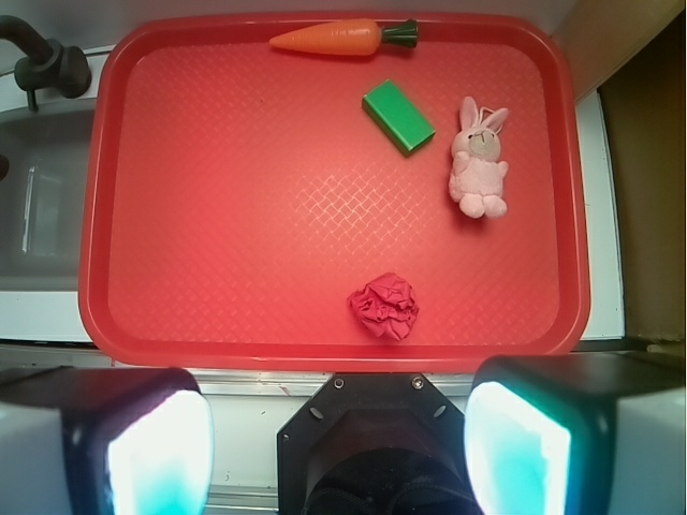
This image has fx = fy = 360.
Question: Is the bunny seen at (x=479, y=171) farther from the camera than pixel (x=92, y=118)? Return a boolean.
Answer: False

Question: How much distance separates the camera from the green block seen at (x=398, y=116) in meters? Tell me briefly.
Answer: Roughly 0.310 metres.

Question: Looking at this photo, what's the depth of pixel (x=53, y=160) in meters? Tell me briefly.
Answer: Depth: 0.342 metres.

